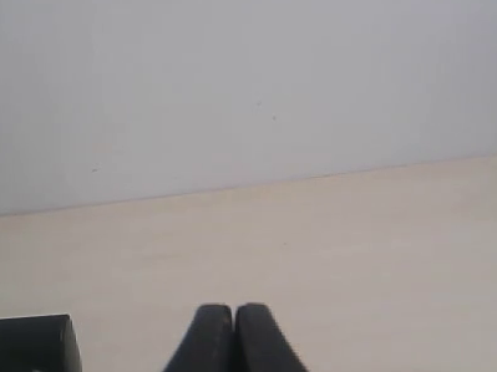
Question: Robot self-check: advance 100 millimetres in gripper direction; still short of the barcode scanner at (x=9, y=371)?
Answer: Yes

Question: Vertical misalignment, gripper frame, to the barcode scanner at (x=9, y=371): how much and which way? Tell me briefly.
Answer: Shift 178 millimetres down to line up.

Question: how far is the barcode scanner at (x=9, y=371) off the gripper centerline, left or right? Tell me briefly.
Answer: 136 millimetres left, roughly.

